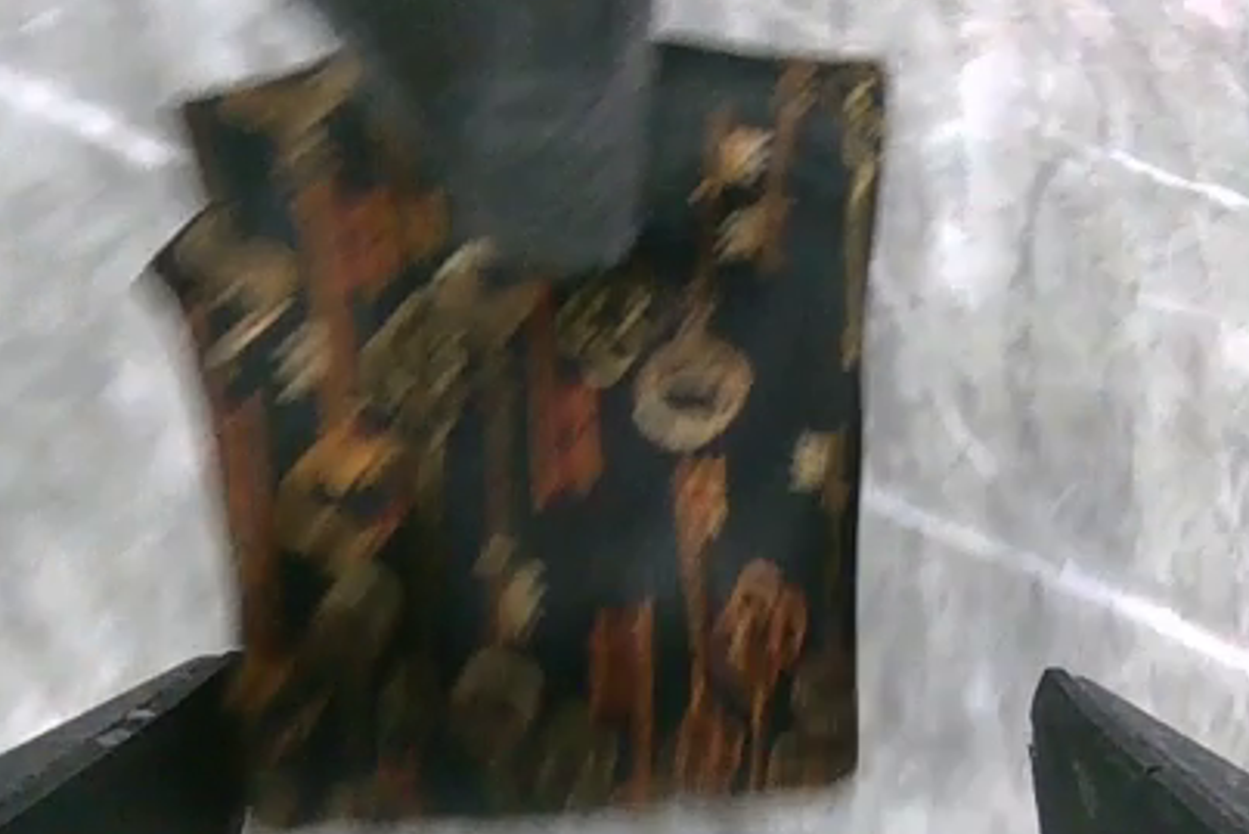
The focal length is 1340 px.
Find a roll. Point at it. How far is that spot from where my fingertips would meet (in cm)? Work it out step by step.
Where the fingertips would meet: pixel (641, 699), depth ≈ 14.9 cm
Roll: pixel (565, 503), depth ≈ 11.8 cm
Ahead = object depth − fingertip depth = 11.8 − 14.9 = -3.1 cm
Right of the fingertips ≈ -0.5 cm
Down from the fingertips ≈ -2.1 cm
Straight-line distance = √(ahead² + right² + down²) = √((-3.1)² + (-0.5)² + (-2.1)²) = 3.8 cm
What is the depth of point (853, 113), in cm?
12.9
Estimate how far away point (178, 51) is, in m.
0.241
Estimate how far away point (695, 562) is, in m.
0.121
